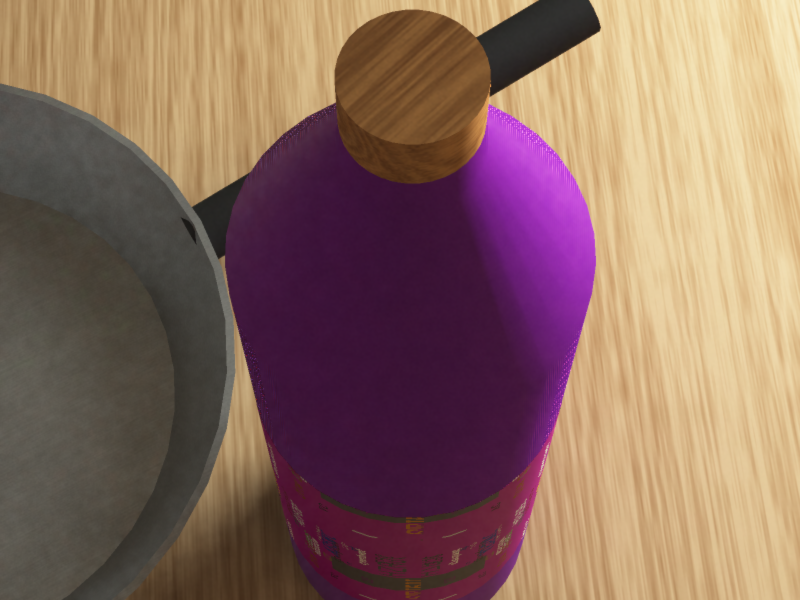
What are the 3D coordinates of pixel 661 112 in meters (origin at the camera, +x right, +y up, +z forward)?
(0.108, 0.078, 0.657)

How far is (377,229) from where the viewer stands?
325 millimetres

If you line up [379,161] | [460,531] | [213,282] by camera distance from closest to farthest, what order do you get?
1. [379,161]
2. [460,531]
3. [213,282]

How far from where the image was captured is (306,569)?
0.561 m

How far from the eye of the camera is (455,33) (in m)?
0.307

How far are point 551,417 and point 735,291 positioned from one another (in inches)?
9.02

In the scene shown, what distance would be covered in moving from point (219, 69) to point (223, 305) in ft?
0.443

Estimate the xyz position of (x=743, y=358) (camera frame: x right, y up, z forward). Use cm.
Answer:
(13.3, -2.3, 61.4)

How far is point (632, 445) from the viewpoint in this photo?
0.600 m

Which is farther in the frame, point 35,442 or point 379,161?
point 35,442

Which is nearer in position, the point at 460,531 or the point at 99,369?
the point at 460,531

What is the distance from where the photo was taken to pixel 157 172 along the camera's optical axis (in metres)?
0.595

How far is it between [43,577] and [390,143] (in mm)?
332

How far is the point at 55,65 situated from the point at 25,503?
0.627ft

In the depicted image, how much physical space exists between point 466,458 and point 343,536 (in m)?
0.088

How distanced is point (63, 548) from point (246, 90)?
20.5cm

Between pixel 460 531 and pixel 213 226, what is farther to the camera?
pixel 213 226

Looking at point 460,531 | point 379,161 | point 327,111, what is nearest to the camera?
point 379,161

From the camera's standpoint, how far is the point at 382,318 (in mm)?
340

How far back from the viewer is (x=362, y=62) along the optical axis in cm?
30.5

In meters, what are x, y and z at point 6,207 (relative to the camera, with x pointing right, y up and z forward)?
(-0.158, 0.037, 0.635)

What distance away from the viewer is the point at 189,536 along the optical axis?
58.6cm

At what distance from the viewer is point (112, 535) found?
58.2 cm
